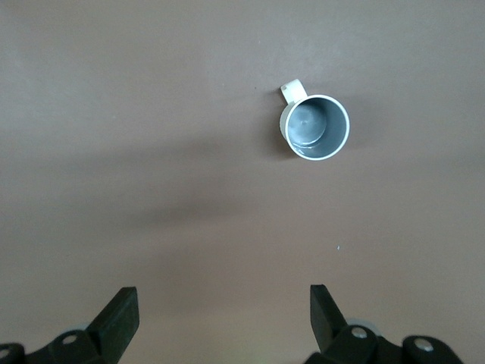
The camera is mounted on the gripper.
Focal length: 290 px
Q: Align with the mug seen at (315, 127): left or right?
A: Right, that's it.
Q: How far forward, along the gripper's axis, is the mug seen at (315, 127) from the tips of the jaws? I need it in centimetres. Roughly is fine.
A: Something like 30 cm.
